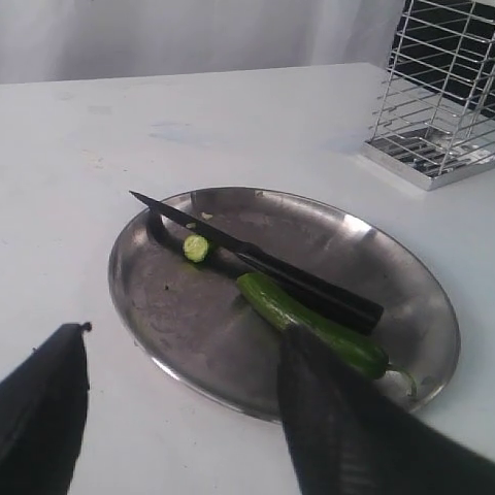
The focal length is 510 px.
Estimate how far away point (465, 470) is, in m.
0.064
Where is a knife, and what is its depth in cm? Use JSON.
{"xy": [283, 273], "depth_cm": 37.2}
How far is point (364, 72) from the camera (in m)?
0.969
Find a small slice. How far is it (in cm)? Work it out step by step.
Position in the image: (195, 248)
Opposite edges: (186, 238), (206, 258)
Size in pixels = sqrt((206 - 186)^2 + (258 - 238)^2) = 28 px
Physical size ≈ 2.2 cm
Distance = focal length * physical size / size in pixels = 510 * 2.2 / 28 = 40.1 cm
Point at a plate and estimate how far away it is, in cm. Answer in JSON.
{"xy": [406, 277], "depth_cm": 38.6}
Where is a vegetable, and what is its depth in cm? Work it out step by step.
Position in the image: (267, 297)
Opposite edges: (237, 281), (385, 370)
Size in pixels = sqrt((385 - 237)^2 + (370 - 281)^2) = 173 px
Physical size ≈ 10.9 cm
Distance = focal length * physical size / size in pixels = 510 * 10.9 / 173 = 32.1 cm
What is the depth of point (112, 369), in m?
0.299
